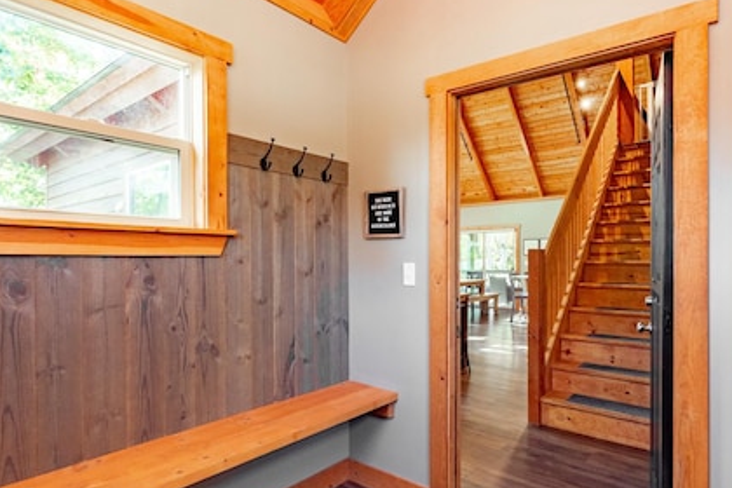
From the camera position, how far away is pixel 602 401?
3.06 metres

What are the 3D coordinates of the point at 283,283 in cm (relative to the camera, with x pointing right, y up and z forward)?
(-41, -21, 221)

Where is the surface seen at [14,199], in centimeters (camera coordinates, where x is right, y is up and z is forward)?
(-118, 14, 156)

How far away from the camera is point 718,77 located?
1.36 m

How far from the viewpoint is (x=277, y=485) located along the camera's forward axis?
6.99 ft

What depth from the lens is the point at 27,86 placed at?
1.61m

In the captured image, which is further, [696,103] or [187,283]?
[187,283]

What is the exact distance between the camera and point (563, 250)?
12.0ft

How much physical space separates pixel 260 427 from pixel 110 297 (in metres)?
0.79

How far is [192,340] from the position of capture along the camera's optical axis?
1.88m

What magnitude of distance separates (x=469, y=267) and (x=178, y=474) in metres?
10.7

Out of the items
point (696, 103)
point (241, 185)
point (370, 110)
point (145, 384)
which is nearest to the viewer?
point (696, 103)

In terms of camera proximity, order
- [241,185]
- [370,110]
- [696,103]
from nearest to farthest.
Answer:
[696,103] → [241,185] → [370,110]

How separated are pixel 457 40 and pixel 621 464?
2.71 meters

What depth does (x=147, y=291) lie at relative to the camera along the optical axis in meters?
1.78

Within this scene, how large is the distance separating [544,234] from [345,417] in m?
9.09

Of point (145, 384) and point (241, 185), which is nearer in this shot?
point (145, 384)

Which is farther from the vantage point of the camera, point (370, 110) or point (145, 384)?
point (370, 110)

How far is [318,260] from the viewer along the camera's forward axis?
2.38 meters

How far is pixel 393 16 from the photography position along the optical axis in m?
2.36

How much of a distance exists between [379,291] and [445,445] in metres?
0.87

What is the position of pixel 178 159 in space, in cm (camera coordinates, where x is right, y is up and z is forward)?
(-81, 37, 196)

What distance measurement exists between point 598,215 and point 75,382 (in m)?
4.59
